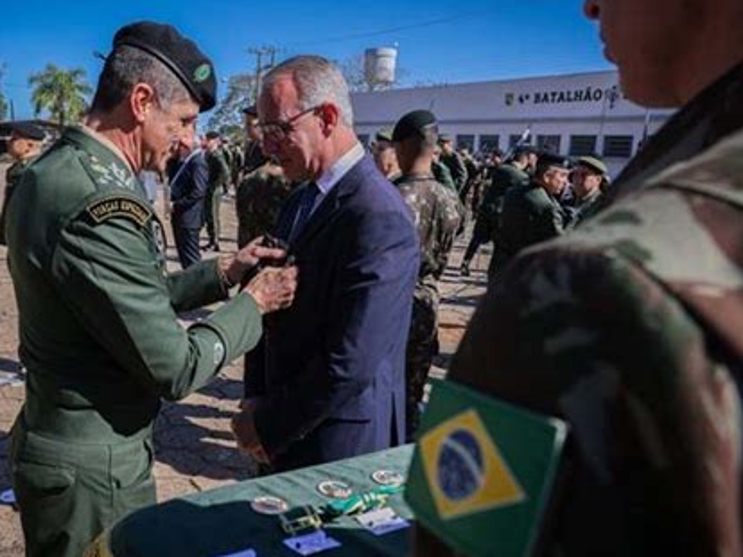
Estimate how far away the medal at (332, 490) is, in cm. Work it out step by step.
Endpoints: (316, 489), (351, 489)
Actual size ≈ 7.7 cm
Size in pixels = 351 − 316 = 35 px
Focal length ≈ 690 px
Distance from the camera = focal length × actual size / size in pixels = 690 × 7.7 / 35 = 151.8 cm
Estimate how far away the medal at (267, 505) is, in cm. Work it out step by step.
Endpoints: (250, 503), (289, 507)
Actual size ≈ 8.0 cm
Size in pixels = √((289 − 250)² + (507 − 503)²) = 39 px
Distance from the camera = focal length × actual size / size in pixels = 690 × 8.0 / 39 = 141.5 cm
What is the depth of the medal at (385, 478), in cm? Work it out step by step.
Endpoints: (370, 477), (404, 478)
Actual size ≈ 7.8 cm
Size in pixels = √((404 − 370)² + (478 − 477)²) = 34 px
Distance from the camera = focal length × actual size / size in pixels = 690 × 7.8 / 34 = 158.3 cm
